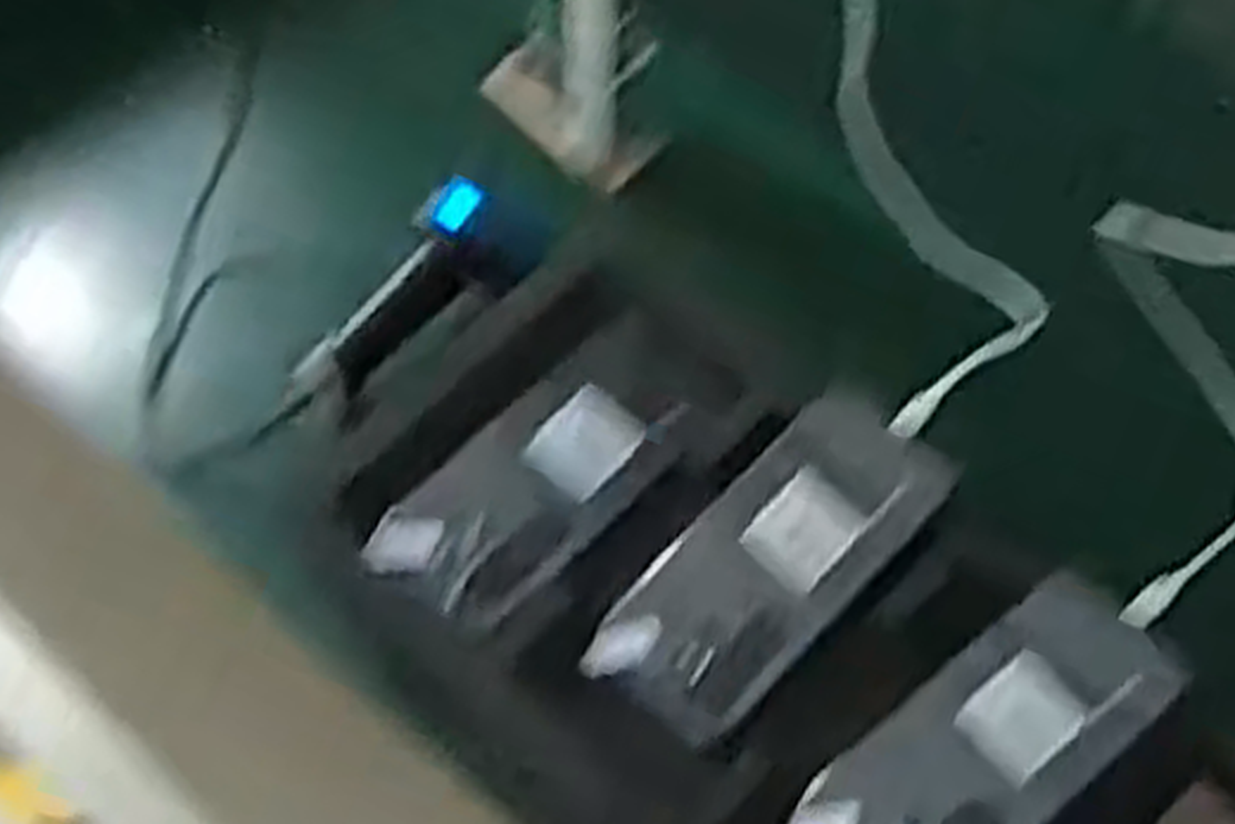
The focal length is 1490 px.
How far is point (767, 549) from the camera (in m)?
0.667
